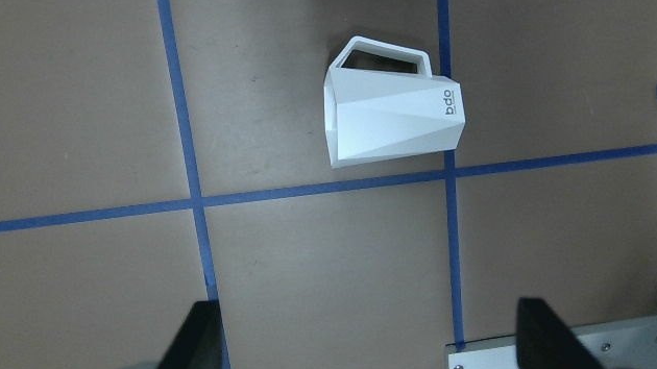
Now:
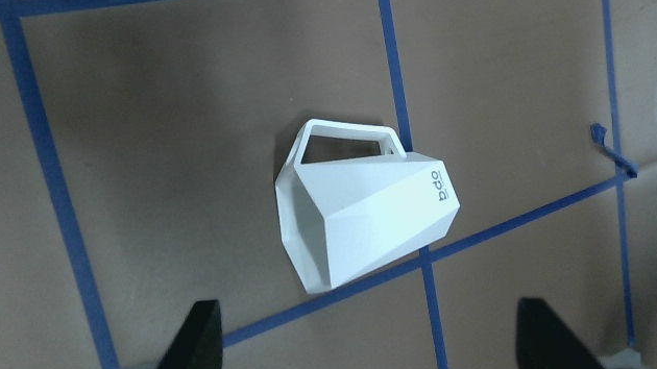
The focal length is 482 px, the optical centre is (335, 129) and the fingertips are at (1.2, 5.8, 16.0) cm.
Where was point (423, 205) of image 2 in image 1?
[430, 114]
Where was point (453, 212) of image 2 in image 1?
[458, 126]
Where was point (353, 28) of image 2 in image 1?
out of view
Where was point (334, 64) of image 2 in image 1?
out of view
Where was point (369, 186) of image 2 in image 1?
[383, 90]
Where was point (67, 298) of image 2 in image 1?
[172, 136]
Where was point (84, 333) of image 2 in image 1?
[181, 162]
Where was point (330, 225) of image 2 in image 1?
[340, 111]
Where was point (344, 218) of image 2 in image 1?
[354, 108]
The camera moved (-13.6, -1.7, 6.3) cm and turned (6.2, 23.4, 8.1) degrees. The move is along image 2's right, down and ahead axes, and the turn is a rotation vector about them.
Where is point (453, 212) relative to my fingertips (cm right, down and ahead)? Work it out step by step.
Same point in image 1: (458, 126)
Lens distortion: small
Without the rotation = (458, 126) rotated by (-6.2, -23.4, -8.1) degrees = (261, 175)
Disparity in x = 261 - 453 = -192 px
Pixels from centre = 261 - 335 = -74 px
Depth = (focal length * move right - pixels from centre * move ahead) / disparity = (482 * (-13.6) - (-74) * 6.3) / (-192) = (-6555.2 - (-466.2)) / (-192) = -6089 / (-192) = 31.7 cm
Right of the camera = (x - centre x) * depth / focal length = (453 - 335) * 31.7 / 482 = 7.8 cm
Down from the camera = (y - centre y) * depth / focal length = (212 - 129) * 31.7 / 482 = 5.5 cm
Offset = (right, down, depth) - fingertips = (7.8, 5.5, 31.7) - (1.2, 5.8, 16.0) = (6.6, -0.3, 15.7) cm
Is that point where the fingertips would close? no
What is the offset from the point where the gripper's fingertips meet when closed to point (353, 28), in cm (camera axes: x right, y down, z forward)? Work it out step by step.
Same point in image 1: out of view, so can't triangulate
Estimated depth: about 33.7 cm
Right of the camera = (x - centre x) * depth / focal length = (353 - 335) * 33.7 / 482 = 1.3 cm
Down from the camera = (y - centre y) * depth / focal length = (28 - 129) * 33.7 / 482 = -7.1 cm
Offset = (right, down, depth) - fingertips = (1.3, -7.1, 33.7) - (1.2, 5.8, 16.0) = (0.1, -12.9, 17.7) cm
Is that point where the fingertips would close? no
